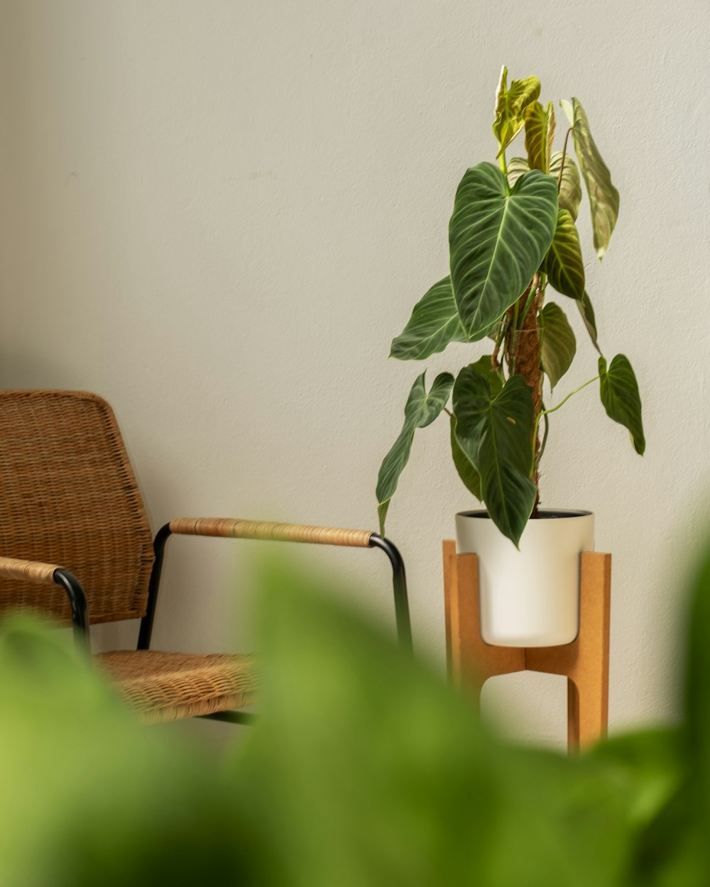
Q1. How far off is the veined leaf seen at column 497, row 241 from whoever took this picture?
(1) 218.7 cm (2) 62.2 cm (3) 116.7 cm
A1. (1)

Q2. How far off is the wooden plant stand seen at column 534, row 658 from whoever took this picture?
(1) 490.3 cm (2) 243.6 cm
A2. (2)

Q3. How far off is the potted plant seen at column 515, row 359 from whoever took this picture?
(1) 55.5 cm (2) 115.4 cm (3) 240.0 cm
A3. (3)

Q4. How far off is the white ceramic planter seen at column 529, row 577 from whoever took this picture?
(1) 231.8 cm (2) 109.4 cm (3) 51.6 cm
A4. (1)

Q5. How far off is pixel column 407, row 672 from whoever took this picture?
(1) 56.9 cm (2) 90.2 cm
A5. (2)

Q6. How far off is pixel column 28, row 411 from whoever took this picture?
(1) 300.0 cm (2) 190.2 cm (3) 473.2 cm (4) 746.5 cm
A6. (1)

